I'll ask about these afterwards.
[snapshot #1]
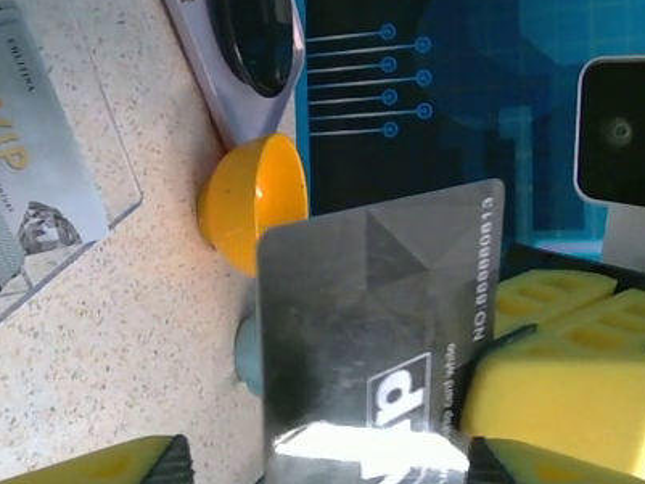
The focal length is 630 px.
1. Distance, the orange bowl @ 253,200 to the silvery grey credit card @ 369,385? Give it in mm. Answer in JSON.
{"answer_mm": 324}
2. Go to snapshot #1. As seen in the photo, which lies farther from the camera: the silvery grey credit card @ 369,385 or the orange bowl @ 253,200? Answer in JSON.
{"answer": "orange bowl"}
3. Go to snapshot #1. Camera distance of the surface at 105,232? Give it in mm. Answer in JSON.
{"answer_mm": 249}
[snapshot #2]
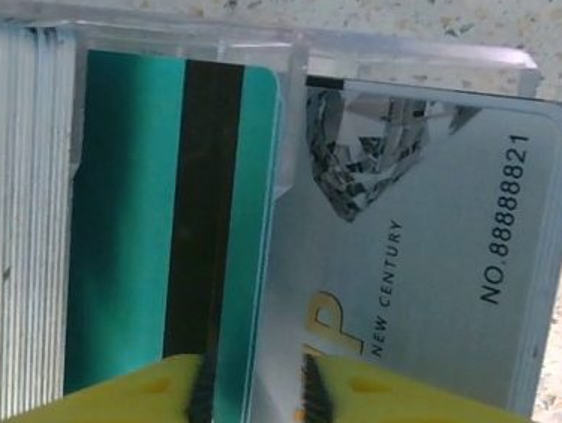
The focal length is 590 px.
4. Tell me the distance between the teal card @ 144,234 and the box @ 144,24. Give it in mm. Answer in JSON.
{"answer_mm": 64}
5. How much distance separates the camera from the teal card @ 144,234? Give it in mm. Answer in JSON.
{"answer_mm": 93}
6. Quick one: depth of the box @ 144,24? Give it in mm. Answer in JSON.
{"answer_mm": 134}
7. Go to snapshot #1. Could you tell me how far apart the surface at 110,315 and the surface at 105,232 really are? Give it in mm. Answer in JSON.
{"answer_mm": 124}
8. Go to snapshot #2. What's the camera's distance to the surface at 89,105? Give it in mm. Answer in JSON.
{"answer_mm": 92}
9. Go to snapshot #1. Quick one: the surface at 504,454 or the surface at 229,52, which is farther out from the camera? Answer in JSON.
{"answer": "surface at 229,52"}
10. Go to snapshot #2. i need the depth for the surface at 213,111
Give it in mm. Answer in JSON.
{"answer_mm": 87}
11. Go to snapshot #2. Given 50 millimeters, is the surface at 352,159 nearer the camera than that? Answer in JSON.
{"answer": false}
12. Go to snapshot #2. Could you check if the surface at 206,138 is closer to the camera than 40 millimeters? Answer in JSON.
{"answer": false}
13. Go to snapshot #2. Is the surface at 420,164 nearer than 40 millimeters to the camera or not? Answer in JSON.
{"answer": false}
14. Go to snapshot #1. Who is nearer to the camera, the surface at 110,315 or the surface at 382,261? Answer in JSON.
{"answer": "surface at 382,261"}
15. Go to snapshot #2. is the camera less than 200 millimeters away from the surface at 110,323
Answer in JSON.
{"answer": true}
